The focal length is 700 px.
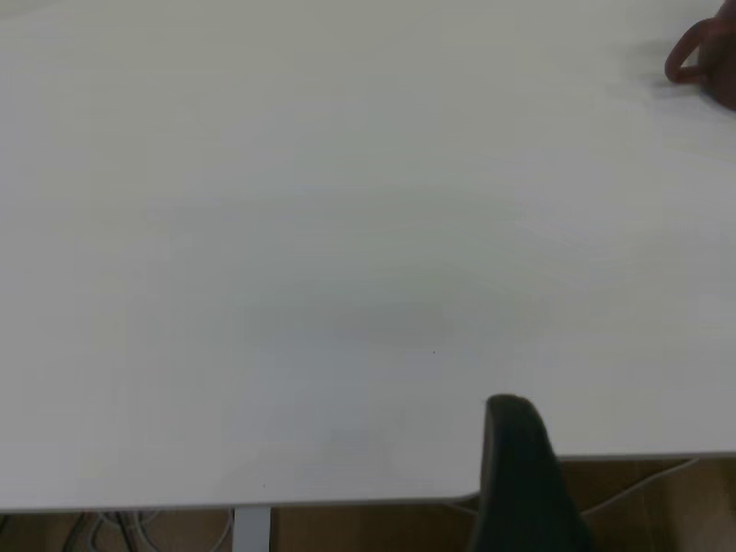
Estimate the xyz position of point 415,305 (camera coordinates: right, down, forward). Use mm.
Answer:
(29, 15, 517)

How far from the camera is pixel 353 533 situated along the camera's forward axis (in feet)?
4.073

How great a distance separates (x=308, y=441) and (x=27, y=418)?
0.640 ft

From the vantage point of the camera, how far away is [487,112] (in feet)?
1.938

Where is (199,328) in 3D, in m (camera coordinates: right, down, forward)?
(-0.128, 0.032, 0.514)

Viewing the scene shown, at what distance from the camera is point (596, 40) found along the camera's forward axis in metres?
0.620

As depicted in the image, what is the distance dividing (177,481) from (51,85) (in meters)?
0.367

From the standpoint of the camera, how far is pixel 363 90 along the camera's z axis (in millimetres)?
604

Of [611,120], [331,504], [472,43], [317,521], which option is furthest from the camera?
[317,521]

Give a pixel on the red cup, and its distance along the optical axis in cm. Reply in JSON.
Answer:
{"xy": [707, 59], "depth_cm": 57.1}

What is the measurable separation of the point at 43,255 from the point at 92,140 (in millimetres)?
109

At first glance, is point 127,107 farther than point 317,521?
No

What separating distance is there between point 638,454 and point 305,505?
0.728 feet

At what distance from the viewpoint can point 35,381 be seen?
1.640 ft

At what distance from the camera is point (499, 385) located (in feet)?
1.606

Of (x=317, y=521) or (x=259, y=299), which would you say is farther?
(x=317, y=521)

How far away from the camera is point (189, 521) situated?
53.38 inches

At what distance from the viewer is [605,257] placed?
530 mm
